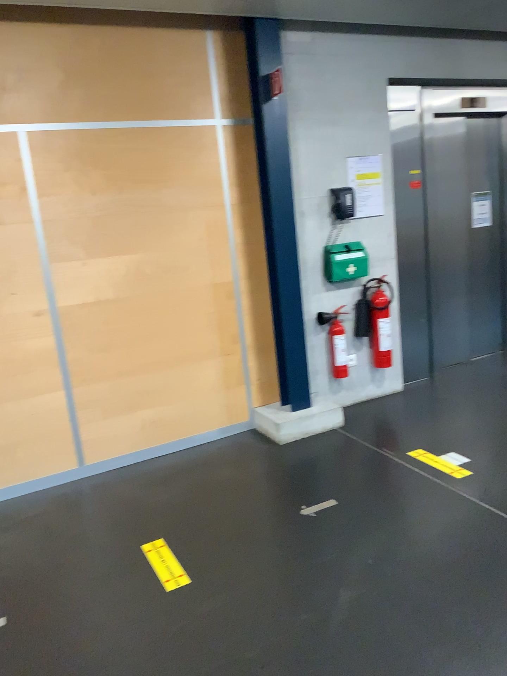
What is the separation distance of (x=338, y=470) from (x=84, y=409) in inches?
61.6

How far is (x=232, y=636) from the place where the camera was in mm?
2004

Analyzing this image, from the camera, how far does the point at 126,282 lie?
3.44m

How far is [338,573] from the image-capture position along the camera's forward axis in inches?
89.7

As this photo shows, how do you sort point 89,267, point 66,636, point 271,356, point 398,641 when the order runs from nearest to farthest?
point 398,641
point 66,636
point 89,267
point 271,356

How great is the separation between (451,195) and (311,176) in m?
1.48

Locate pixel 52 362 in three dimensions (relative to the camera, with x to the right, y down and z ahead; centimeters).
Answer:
(-118, 18, 331)

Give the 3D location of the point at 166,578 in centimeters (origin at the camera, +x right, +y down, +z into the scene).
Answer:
(-36, 104, 235)

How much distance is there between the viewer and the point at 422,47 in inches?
159

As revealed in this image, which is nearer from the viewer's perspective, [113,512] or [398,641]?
[398,641]

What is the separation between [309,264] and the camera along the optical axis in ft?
12.6

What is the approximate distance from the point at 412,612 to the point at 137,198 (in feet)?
8.56

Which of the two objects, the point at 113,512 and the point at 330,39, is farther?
the point at 330,39

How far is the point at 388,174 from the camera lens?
13.6ft

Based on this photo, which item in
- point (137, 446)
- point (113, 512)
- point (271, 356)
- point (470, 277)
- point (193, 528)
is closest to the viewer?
point (193, 528)

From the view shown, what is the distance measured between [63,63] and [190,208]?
1061mm

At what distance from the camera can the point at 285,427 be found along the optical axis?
12.1ft

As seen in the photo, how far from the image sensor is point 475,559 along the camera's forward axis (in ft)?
7.44

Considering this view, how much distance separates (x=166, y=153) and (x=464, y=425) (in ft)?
8.37

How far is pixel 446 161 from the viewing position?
4.57 m

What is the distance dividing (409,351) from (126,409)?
7.42ft

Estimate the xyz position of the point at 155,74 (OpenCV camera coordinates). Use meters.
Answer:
(-0.58, -1.53, 3.35)

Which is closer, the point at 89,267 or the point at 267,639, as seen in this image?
the point at 267,639
